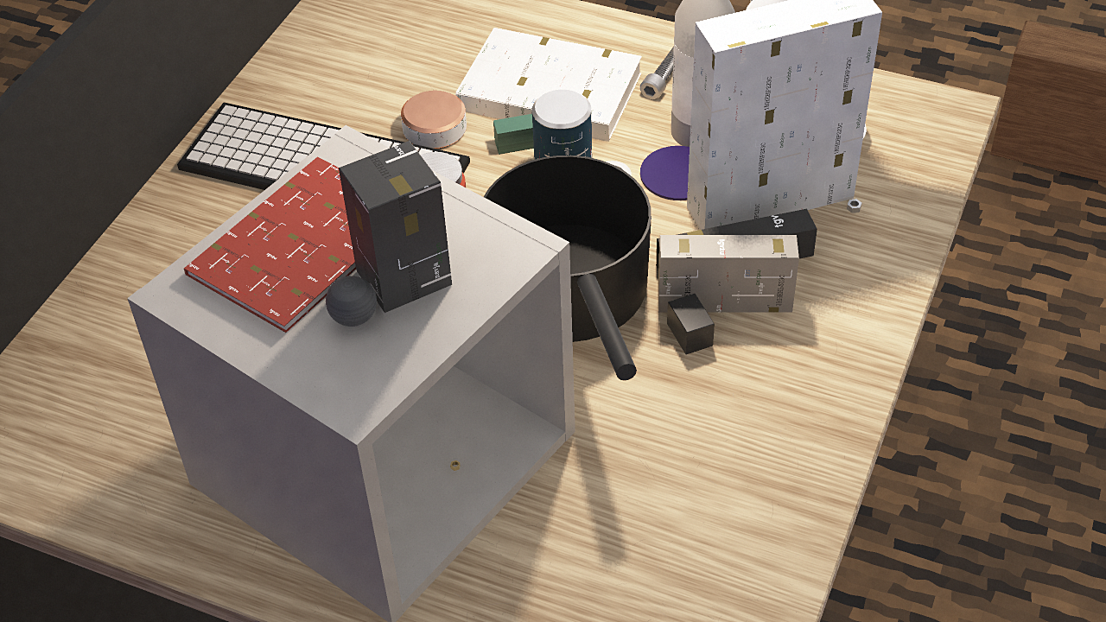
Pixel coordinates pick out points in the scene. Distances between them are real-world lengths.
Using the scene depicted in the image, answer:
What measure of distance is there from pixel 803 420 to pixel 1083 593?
3.720 feet

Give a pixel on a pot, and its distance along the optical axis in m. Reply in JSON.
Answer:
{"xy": [595, 237], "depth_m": 1.953}

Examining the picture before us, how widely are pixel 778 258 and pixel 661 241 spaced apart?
13.6 cm

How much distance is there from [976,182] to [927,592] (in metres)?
1.029

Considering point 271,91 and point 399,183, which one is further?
point 271,91

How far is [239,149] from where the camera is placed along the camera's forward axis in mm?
2065

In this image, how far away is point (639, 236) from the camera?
1.898 m

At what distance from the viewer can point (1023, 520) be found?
2.746 meters

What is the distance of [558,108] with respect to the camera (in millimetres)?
1956

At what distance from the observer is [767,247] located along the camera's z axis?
71.16 inches

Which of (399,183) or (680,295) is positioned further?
(680,295)

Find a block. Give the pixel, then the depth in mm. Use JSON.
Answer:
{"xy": [513, 134], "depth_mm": 2046}

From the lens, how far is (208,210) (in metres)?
2.011

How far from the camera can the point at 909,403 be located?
2.928m

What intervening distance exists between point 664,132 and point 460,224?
60.1cm

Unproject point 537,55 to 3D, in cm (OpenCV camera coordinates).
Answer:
(-2.2, -34.8, 215.4)

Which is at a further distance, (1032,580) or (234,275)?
(1032,580)

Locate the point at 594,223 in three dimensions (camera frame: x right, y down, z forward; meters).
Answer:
(0.051, -0.109, 1.958)

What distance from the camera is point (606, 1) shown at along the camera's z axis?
148.66 inches
